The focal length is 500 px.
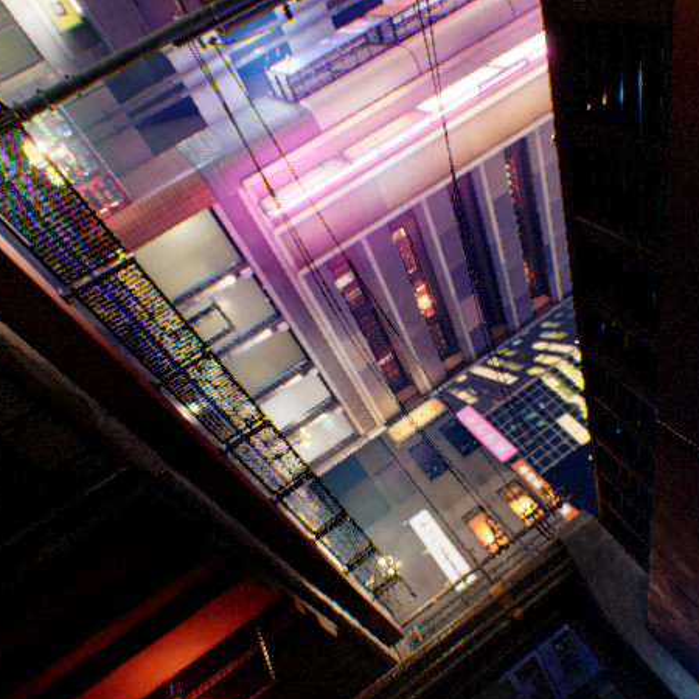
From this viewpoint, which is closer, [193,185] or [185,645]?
[185,645]

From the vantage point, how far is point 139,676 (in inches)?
457

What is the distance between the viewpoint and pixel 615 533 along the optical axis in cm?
1602

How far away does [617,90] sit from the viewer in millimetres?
7378

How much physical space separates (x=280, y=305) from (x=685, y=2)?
60.6ft

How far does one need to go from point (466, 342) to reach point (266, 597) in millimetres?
18279

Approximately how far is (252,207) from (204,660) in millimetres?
14858

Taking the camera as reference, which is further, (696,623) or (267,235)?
(267,235)

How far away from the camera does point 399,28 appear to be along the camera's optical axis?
72.3 ft

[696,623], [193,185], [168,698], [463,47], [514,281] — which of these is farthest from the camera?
[514,281]

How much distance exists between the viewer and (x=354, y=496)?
139 feet

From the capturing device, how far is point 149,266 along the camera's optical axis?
26382mm

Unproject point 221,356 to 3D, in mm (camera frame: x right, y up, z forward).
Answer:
(-5342, -408, 21990)

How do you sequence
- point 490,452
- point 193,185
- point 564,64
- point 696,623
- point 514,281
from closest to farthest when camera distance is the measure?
point 564,64 → point 696,623 → point 193,185 → point 514,281 → point 490,452

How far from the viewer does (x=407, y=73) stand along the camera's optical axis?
19521 millimetres

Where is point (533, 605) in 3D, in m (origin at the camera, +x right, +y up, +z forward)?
(6.52, -9.03, 16.19)

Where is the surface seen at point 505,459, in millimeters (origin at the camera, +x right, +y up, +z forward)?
(11122, -7790, 33586)

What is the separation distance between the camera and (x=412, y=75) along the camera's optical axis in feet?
64.2

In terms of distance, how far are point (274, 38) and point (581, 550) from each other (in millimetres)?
25247

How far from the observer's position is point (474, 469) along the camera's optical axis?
3428 cm

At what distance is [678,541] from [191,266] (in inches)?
967

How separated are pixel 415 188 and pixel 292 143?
5583 mm

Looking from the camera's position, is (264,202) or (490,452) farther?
(490,452)
